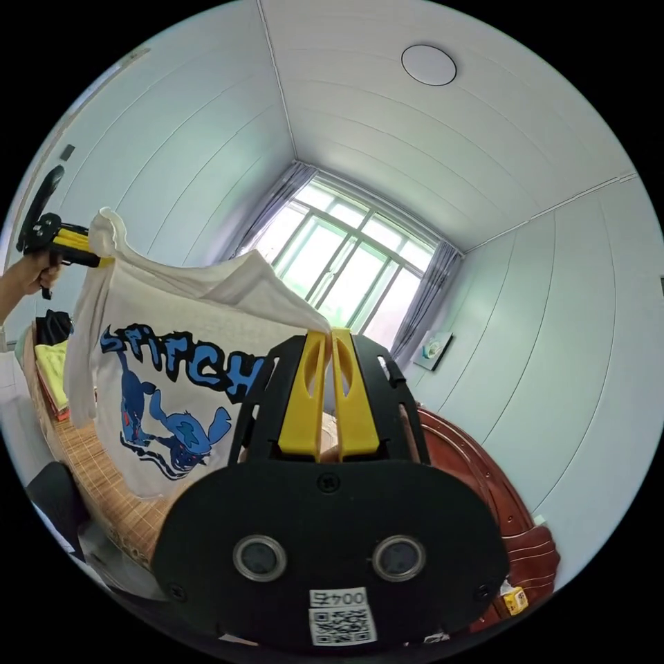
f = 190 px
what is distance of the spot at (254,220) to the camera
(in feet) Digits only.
7.7
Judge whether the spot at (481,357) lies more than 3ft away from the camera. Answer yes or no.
Yes
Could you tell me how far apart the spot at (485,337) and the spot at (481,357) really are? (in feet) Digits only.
0.6
